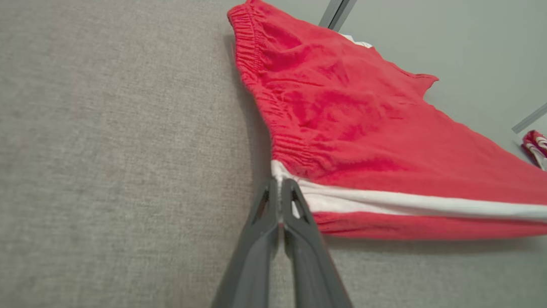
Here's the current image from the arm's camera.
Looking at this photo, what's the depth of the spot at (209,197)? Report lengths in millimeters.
approximately 123 mm
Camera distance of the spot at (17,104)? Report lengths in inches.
approximately 5 in
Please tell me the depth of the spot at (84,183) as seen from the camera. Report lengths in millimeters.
approximately 106 mm
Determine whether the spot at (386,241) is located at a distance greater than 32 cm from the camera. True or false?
false
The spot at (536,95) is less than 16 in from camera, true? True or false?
false
